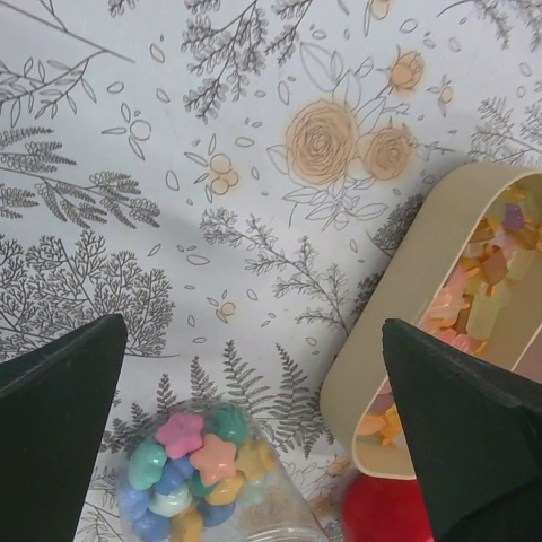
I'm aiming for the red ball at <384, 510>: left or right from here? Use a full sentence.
The side of the gripper that the red ball at <384, 510> is on is the right.

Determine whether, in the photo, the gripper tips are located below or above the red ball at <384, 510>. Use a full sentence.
In the photo, the gripper tips are above the red ball at <384, 510>.

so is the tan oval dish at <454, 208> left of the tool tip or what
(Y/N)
N.

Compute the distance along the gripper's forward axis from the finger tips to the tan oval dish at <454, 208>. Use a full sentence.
Measured along the approach axis, the fingertips are short of the tan oval dish at <454, 208> by 8.5 cm.

